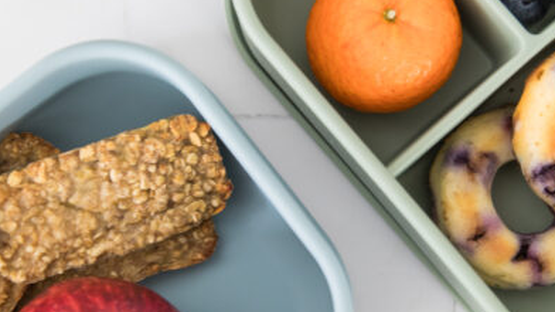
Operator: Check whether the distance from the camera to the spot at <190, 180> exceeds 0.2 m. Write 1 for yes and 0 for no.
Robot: 1
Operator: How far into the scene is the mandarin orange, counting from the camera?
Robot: 0.469 m.
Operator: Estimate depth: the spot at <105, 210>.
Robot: 0.476 m.
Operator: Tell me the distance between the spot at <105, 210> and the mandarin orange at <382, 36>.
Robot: 0.104 m.
